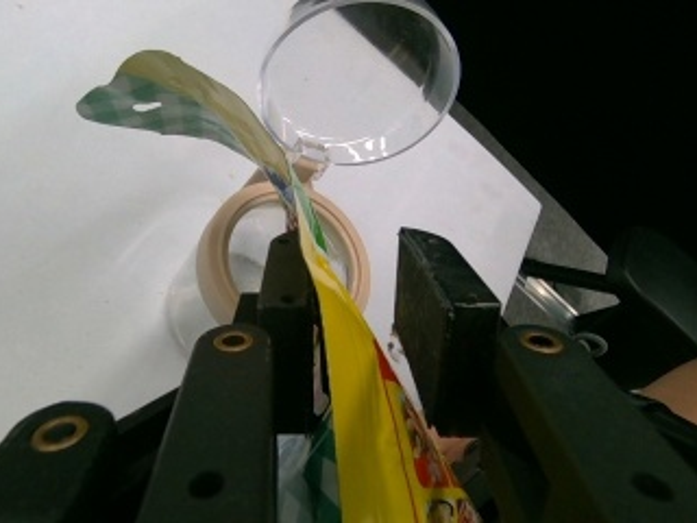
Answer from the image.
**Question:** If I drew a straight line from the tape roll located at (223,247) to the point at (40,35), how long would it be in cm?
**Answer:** 21.1

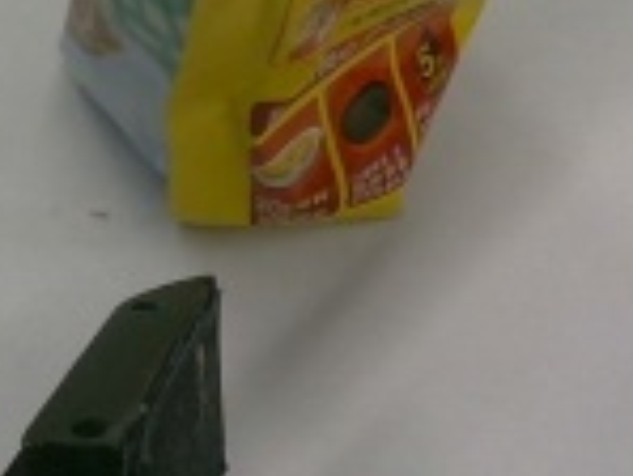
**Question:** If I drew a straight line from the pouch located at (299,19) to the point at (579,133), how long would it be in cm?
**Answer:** 10.4

